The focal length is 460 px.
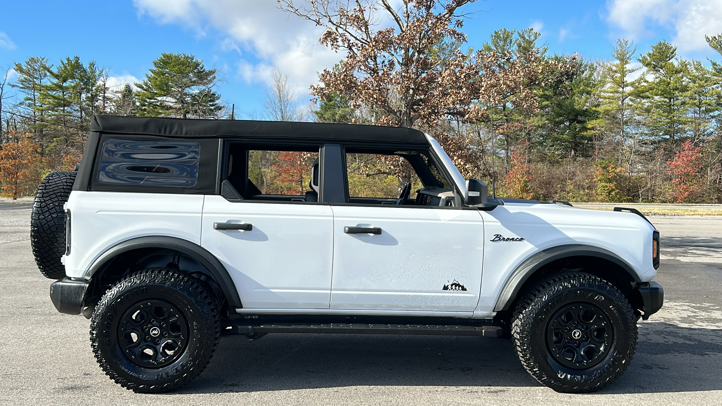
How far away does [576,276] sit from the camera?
347 cm

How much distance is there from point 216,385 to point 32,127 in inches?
2260

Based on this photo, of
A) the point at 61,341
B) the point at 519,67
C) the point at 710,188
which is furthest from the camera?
the point at 710,188

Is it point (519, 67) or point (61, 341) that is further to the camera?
point (519, 67)

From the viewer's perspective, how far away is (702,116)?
38531 millimetres

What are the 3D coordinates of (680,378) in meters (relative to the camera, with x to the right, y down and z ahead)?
(2.55, 1.40, 3.70)

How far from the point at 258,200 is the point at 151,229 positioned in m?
0.78

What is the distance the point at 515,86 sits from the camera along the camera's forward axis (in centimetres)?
939

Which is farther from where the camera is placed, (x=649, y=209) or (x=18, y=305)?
(x=649, y=209)

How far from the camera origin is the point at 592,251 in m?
3.44

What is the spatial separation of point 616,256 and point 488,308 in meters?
1.04

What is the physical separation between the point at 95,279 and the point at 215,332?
98 centimetres

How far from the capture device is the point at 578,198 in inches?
1220

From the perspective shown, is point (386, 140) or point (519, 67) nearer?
point (386, 140)

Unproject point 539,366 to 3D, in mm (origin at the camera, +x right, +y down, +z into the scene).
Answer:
(1303, 1200, 3391)

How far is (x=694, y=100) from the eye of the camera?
38219mm

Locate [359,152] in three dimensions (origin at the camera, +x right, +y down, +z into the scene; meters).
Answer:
(-0.01, -0.44, 4.05)

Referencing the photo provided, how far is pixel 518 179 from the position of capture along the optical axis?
28.2 m

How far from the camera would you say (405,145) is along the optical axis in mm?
3688

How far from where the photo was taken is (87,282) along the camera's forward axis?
3387 millimetres

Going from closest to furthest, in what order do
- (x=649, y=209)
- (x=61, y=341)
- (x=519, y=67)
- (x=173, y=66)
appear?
(x=61, y=341), (x=519, y=67), (x=649, y=209), (x=173, y=66)

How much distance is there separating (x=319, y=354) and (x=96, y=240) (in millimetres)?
2096

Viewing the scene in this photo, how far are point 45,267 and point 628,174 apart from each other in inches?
1411
